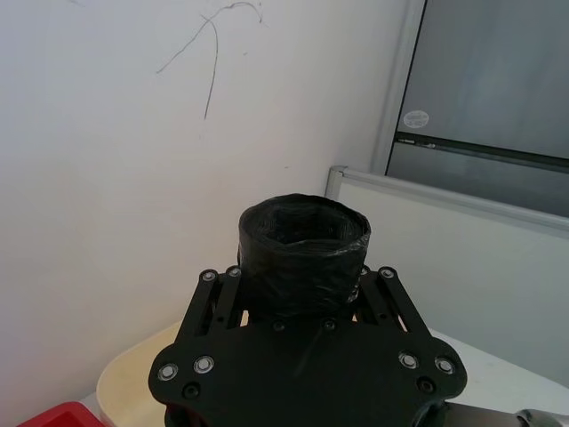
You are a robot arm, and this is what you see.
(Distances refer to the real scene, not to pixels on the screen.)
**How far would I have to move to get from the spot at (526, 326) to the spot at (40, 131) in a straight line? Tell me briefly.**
72.4 centimeters or so.

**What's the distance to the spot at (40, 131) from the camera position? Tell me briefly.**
Somewhere near 25.8 centimeters.

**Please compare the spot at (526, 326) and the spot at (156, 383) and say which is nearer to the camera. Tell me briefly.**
the spot at (156, 383)

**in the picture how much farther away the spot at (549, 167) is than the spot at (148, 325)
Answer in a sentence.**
The spot at (549, 167) is farther by 33.3 centimeters.

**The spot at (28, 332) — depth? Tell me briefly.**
About 31.1 centimeters from the camera.

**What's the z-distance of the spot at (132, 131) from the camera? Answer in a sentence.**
Its depth is about 31.4 centimeters.

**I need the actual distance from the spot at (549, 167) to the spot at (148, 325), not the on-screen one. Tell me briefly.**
Roughly 84.3 centimeters in a straight line.

